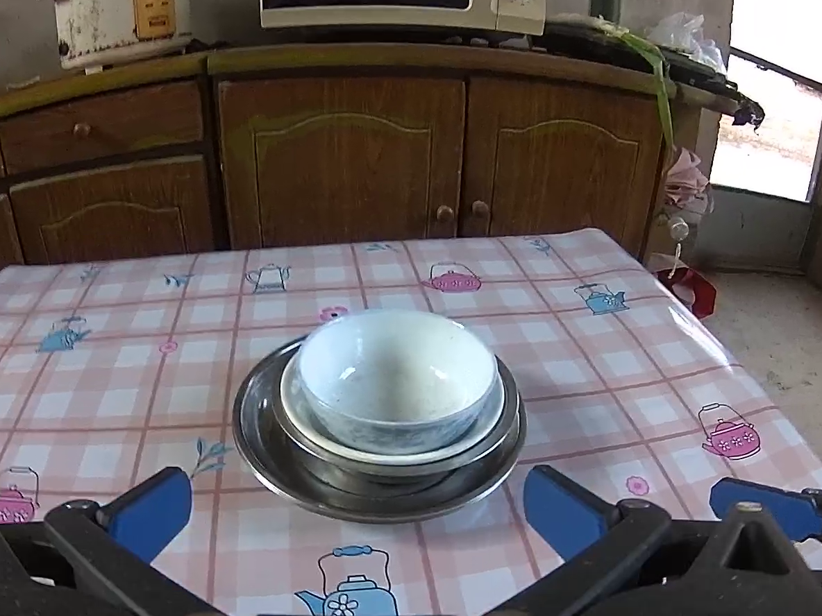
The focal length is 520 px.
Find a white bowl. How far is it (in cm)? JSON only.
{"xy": [378, 363], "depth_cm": 36.5}
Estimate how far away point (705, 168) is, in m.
1.255
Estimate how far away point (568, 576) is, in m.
0.069
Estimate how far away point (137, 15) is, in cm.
69.7
